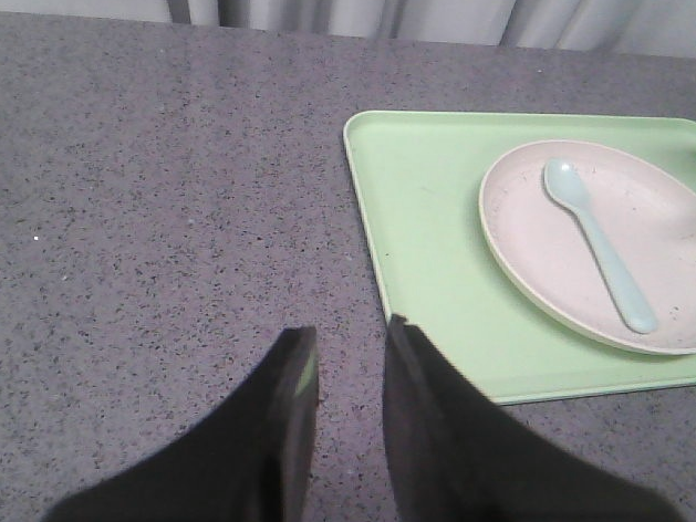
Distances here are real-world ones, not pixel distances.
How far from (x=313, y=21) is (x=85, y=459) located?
0.454 metres

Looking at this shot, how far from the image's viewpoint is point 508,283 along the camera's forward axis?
1.252 feet

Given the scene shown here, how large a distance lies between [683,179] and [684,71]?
0.713ft

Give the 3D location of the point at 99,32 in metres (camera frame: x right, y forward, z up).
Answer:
(-0.228, 0.493, 0.209)

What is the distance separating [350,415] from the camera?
30.8 cm

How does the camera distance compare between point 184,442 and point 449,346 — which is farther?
point 449,346

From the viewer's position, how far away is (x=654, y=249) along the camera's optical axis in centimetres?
42.0

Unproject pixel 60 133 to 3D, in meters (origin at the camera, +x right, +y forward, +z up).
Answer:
(-0.216, 0.407, 0.096)

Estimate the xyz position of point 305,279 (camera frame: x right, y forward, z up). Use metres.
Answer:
(-0.028, 0.360, -0.012)

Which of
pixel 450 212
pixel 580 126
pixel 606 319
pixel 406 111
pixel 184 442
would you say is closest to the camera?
pixel 184 442

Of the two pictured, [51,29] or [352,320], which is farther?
[51,29]

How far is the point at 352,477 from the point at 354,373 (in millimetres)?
58

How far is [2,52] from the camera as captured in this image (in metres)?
0.454

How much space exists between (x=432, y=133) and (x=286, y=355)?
0.400m

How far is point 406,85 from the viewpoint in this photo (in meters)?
0.518

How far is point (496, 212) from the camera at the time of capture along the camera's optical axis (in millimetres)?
413

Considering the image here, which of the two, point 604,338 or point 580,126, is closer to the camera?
point 604,338

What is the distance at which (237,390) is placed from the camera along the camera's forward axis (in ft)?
0.293

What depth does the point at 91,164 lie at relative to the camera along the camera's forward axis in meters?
0.393

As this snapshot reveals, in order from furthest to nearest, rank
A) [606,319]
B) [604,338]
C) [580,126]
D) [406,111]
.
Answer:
1. [580,126]
2. [406,111]
3. [606,319]
4. [604,338]

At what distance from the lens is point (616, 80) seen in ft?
1.923

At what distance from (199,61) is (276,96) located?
0.081 m

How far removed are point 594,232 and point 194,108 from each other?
1.093ft
